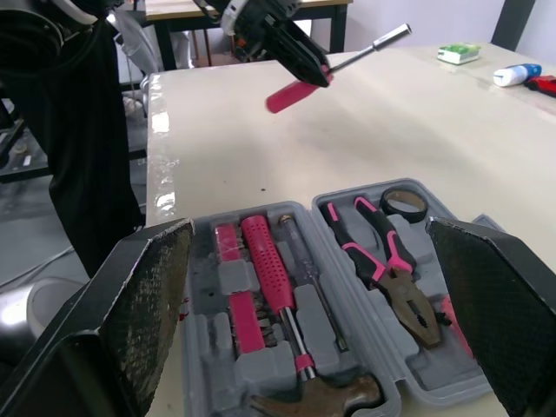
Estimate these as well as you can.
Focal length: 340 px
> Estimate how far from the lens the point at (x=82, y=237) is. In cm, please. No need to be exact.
~86 centimetres.
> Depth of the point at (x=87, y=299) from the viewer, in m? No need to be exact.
~0.06 metres.
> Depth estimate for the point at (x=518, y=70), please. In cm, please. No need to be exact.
~59 centimetres.
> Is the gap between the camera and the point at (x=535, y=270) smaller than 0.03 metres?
No.
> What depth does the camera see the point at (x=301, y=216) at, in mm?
~312 millimetres.
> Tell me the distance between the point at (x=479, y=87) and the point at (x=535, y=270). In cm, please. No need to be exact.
~69 centimetres.
